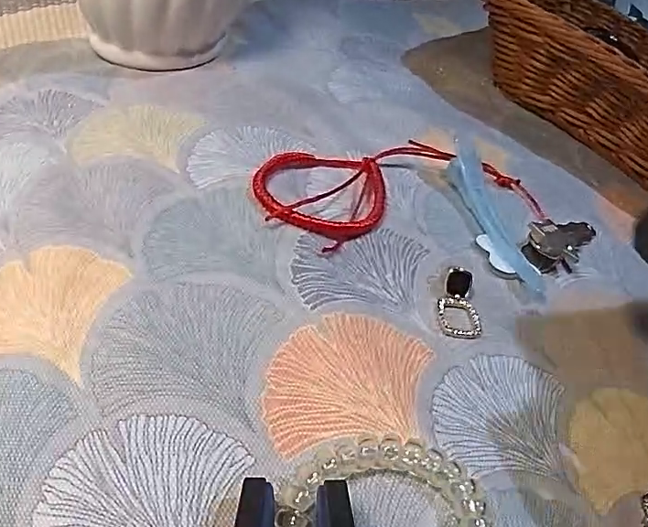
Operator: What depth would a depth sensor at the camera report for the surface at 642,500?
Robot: approximately 14.4 cm
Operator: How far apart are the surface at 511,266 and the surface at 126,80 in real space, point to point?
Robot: approximately 19.0 cm
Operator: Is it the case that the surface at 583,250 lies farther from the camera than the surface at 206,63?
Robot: no
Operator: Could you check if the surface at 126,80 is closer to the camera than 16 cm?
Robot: no
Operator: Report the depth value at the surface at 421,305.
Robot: approximately 18.1 cm
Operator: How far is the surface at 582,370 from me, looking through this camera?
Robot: approximately 17.7 cm
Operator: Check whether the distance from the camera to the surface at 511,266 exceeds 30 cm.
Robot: no
